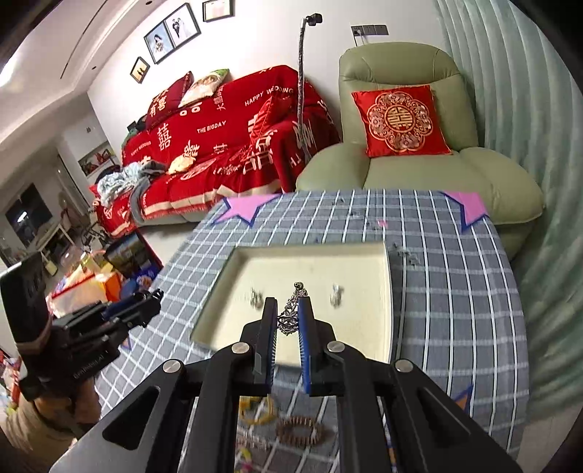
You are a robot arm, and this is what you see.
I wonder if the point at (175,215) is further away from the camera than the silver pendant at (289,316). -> yes
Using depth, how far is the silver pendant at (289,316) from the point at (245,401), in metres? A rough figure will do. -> 0.20 metres
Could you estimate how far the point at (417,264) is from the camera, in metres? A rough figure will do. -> 0.33 metres
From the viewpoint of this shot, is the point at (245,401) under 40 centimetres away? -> yes
